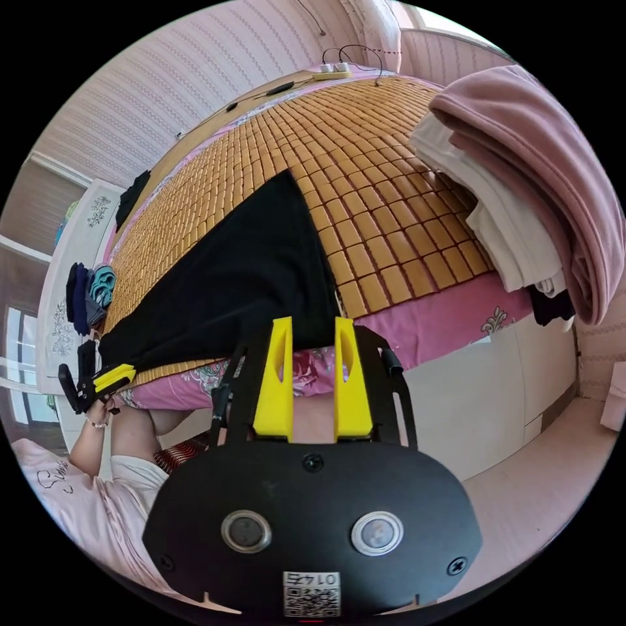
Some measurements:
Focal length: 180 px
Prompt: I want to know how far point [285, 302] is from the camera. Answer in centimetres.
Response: 21.0

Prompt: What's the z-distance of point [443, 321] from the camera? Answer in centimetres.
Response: 16.5

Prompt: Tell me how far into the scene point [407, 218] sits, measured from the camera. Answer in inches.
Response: 7.1

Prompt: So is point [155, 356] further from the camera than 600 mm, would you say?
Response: No

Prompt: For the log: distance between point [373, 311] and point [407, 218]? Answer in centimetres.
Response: 12.2

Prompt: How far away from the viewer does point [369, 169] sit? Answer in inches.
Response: 8.1

